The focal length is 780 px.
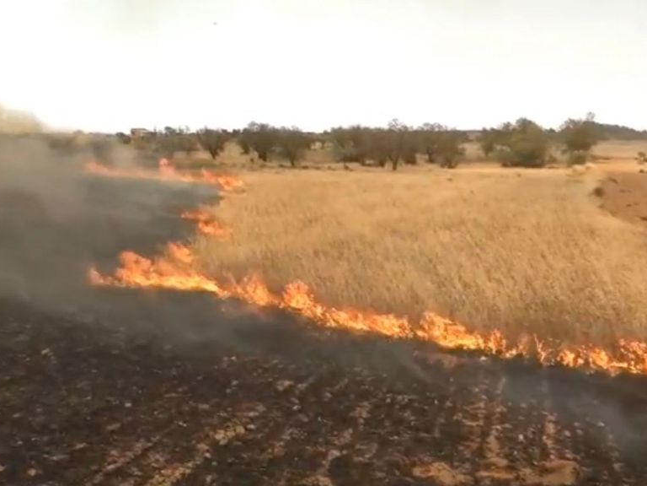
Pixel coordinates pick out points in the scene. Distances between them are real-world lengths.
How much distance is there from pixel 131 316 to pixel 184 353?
2984 mm

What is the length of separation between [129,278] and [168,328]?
17.2 feet

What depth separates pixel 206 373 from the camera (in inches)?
581

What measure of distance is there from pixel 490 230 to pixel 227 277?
13.0 metres

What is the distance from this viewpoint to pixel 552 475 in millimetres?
12139

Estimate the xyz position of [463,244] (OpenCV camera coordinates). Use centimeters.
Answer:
(531, 5, 2994)

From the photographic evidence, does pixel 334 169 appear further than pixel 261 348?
Yes

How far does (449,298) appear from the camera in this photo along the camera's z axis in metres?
23.2

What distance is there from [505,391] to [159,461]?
8.23m

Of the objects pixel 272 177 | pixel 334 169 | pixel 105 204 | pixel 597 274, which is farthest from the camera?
pixel 334 169

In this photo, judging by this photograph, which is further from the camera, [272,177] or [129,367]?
[272,177]

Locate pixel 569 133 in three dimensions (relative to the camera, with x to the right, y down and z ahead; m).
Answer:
(22.76, -10.12, 73.55)

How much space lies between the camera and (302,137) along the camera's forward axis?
65789 mm

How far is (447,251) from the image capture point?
28.4m

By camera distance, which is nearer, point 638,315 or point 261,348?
point 261,348

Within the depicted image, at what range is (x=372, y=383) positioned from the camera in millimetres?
15565

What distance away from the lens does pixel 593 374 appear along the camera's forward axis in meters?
18.5

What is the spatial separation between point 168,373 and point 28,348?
2.68 m

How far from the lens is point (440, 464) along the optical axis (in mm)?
11901

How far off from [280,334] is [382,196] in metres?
25.8

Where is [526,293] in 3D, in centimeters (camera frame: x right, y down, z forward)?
(620, 153, 2416)

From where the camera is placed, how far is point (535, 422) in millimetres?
14521

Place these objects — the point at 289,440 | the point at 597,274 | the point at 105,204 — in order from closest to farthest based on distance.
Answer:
the point at 289,440 < the point at 597,274 < the point at 105,204
